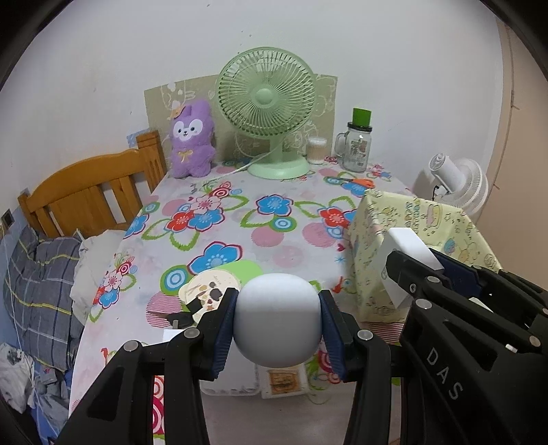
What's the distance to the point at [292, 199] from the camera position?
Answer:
43.8cm
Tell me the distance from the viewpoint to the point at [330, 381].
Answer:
17.7cm
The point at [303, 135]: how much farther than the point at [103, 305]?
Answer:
38.6cm
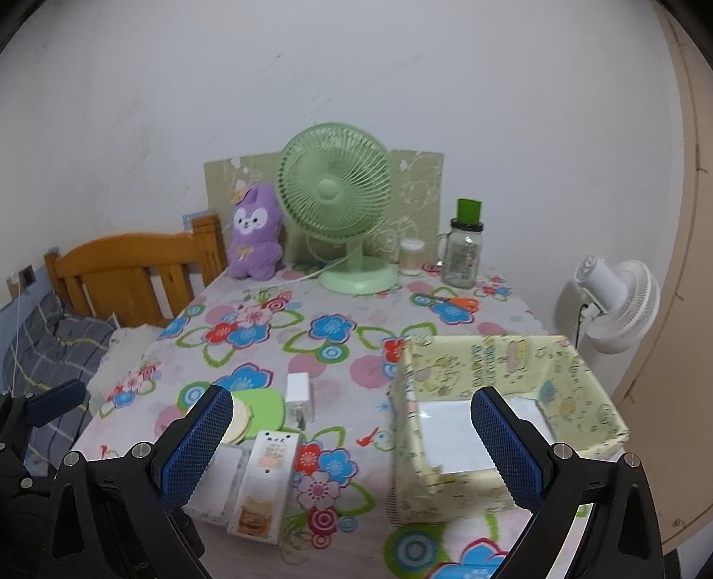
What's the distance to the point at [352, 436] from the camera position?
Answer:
27.8cm
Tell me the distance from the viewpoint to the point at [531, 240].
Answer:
68.6cm
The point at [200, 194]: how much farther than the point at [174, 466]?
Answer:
60.0cm
